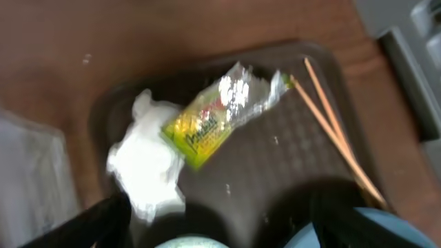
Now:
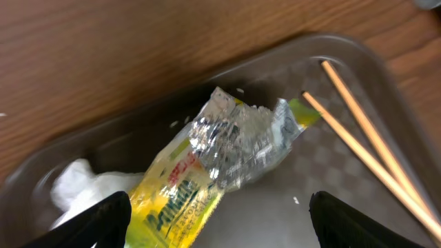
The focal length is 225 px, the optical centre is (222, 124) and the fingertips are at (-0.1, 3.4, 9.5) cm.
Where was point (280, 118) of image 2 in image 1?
[275, 81]
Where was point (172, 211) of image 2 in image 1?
[201, 135]
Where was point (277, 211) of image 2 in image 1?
[263, 145]
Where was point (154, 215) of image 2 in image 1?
[189, 135]
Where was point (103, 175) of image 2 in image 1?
[161, 103]
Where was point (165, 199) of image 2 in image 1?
[197, 127]
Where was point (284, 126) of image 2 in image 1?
[277, 86]
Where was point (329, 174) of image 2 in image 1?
[298, 127]
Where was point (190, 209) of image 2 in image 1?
[211, 136]
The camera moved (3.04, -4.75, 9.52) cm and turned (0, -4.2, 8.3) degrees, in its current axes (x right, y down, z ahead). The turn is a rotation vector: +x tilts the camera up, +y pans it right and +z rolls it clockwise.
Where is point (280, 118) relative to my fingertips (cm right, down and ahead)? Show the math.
Match in image 1: (275, 81)
Lens distortion: small
Corrected for the turn = (275, 81) rotated by (0, 4.2, -8.3) degrees = (286, 72)
Shift in y = 72 - 118 = -46 px
Pixels from centre = 72 - 124 = -52 px
Depth = (focal length * move down - pixels from centre * move ahead) / shift = (225 * (-4.75) - (-52) * 9.52) / (-46) = (-1068.75 - (-495.04)) / (-46) = -573.71 / (-46) = 12.5 cm
Right of the camera = (x - centre x) * depth / focal length = (280 - 222) * 12.5 / 225 = 3.2 cm
Down from the camera = (y - centre y) * depth / focal length = (118 - 124) * 12.5 / 225 = -0.3 cm
Offset = (right, down, depth) - fingertips = (3.2, -0.3, 12.5) - (-0.1, 3.4, 9.5) = (3.3, -3.7, 3.0) cm
Between the fingers? no
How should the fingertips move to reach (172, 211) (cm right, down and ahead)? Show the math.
Match in image 1: (201, 135)
Lens distortion: small
Corrected for the turn = (201, 135) rotated by (0, 4.2, -8.3) degrees = (219, 137)
Shift in y = 137 - 211 = -74 px
Pixels from centre = 137 - 124 = 13 px
Depth = (focal length * move down - pixels from centre * move ahead) / shift = (225 * (-4.75) - 13 * 9.52) / (-74) = (-1068.75 - 123.76) / (-74) = -1192.51 / (-74) = 16.1 cm
Right of the camera = (x - centre x) * depth / focal length = (172 - 222) * 16.1 / 225 = -3.6 cm
Down from the camera = (y - centre y) * depth / focal length = (211 - 124) * 16.1 / 225 = 6.2 cm
Offset = (right, down, depth) - fingertips = (-3.6, 6.2, 16.1) - (-0.1, 3.4, 9.5) = (-3.5, 2.8, 6.6) cm
Between the fingers? no
